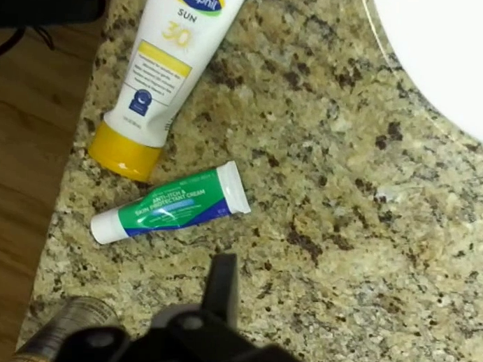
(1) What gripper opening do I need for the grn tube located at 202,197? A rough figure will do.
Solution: I'd say 32mm.
